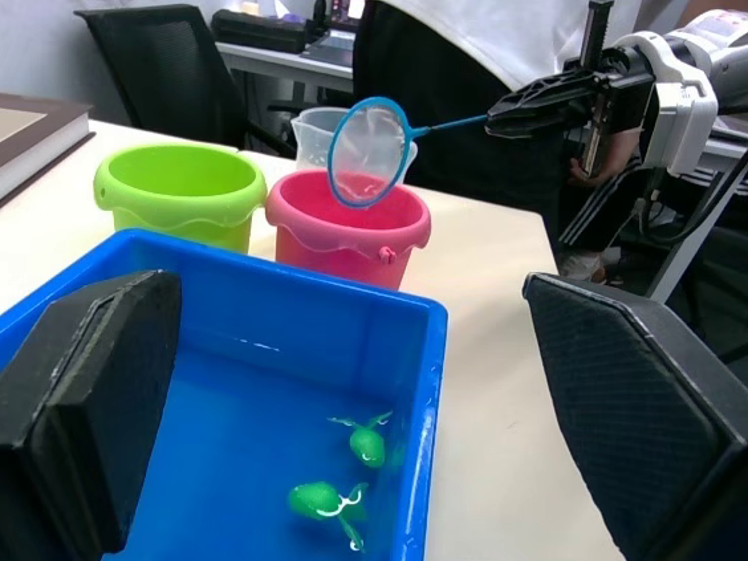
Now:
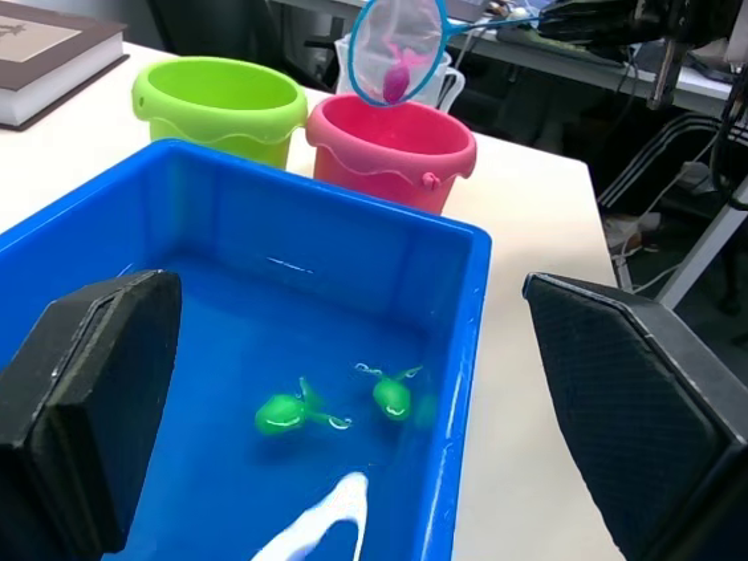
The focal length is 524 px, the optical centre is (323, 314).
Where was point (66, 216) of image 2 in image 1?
[29, 319]
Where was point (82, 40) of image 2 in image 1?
[48, 123]
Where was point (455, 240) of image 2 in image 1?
[413, 314]
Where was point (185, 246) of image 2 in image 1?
hidden
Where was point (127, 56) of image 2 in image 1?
[93, 133]
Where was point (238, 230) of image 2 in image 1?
[202, 313]
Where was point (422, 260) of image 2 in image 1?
[382, 334]
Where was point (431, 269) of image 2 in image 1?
[392, 343]
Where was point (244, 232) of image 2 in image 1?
[209, 315]
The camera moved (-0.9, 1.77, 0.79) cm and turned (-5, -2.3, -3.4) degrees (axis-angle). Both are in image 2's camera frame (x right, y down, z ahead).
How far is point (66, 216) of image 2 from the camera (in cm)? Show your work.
Match in image 1: (29, 319)
Lens distortion: small
With the camera's turn undone = (29, 319) rotated by (5, 2.3, 3.4) degrees = (56, 257)
Parallax in y = 257 - 216 = 41 px
Pixels from centre = 257 - 314 = -57 px
Depth = (focal length · move down - pixels from centre · move ahead) / parallax = (524 · 1.77 - (-57) · 0.79) / 41 = (927.48 - (-45.03)) / 41 = 972.51 / 41 = 23.7 cm
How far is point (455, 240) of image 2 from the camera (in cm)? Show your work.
Match in image 1: (413, 314)
Lens distortion: small
With the camera's turn undone = (413, 314) rotated by (5, 2.3, 3.4) degrees = (436, 274)
Parallax in y = 274 - 240 = 34 px
Pixels from centre = 274 - 314 = -40 px
Depth = (focal length · move down - pixels from centre · move ahead) / parallax = (524 · 1.77 - (-40) · 0.79) / 34 = (927.48 - (-31.6)) / 34 = 959.08 / 34 = 28.2 cm
